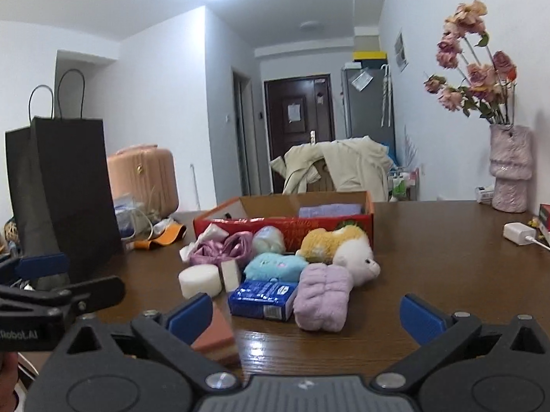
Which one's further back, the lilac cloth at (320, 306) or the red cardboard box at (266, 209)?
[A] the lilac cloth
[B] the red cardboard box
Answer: B
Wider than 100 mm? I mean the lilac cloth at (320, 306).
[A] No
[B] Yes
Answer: A
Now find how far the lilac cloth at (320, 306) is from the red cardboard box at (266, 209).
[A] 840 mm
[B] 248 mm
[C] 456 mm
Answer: C
